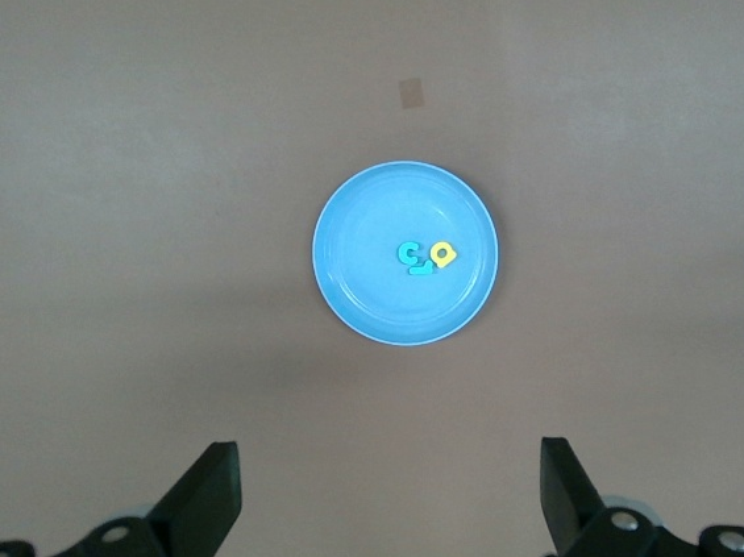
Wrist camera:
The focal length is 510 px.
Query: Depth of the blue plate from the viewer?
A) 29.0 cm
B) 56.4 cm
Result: B) 56.4 cm
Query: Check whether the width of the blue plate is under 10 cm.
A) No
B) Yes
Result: A) No
